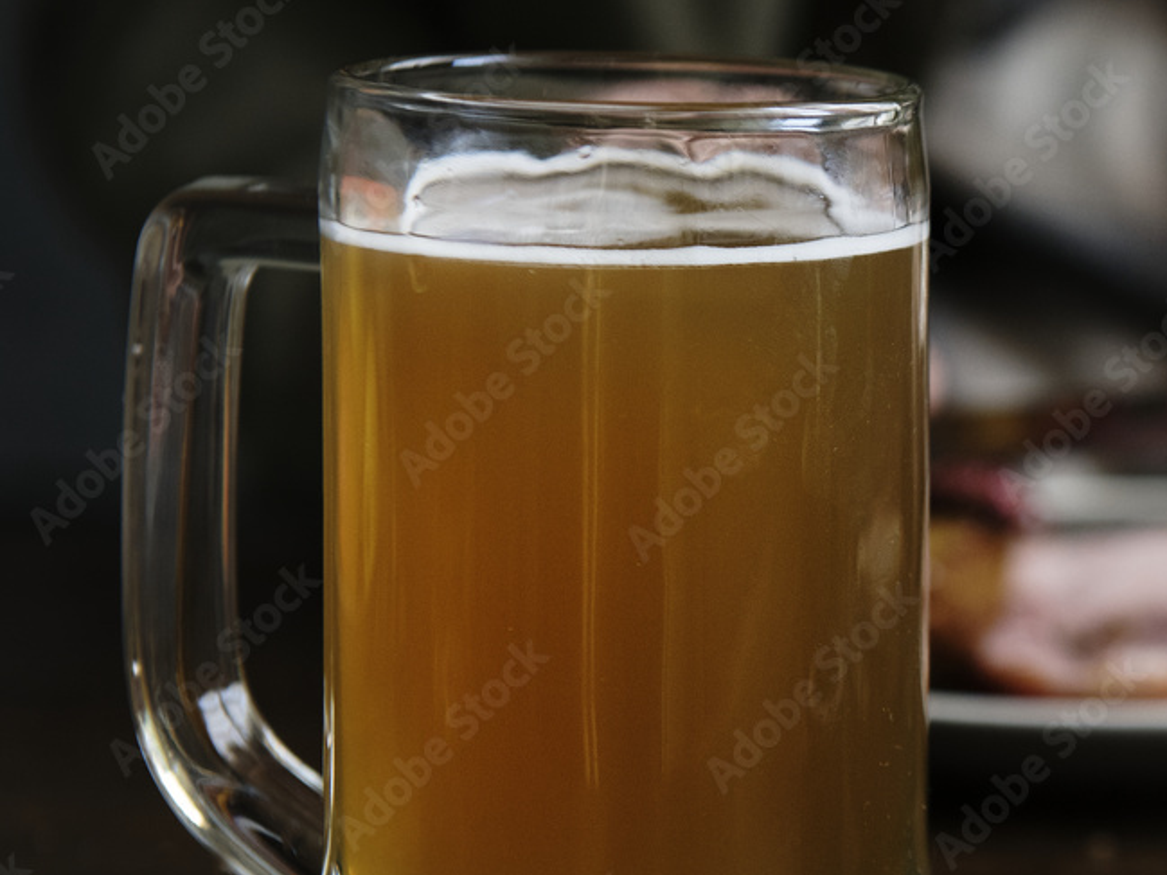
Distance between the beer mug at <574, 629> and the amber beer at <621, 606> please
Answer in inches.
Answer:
0.3 in
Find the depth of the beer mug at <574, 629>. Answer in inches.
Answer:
16.9 in
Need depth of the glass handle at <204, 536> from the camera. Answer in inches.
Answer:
18.8 in
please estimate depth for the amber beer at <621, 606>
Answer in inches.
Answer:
16.9 in
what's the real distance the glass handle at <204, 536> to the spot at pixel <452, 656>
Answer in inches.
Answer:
2.5 in
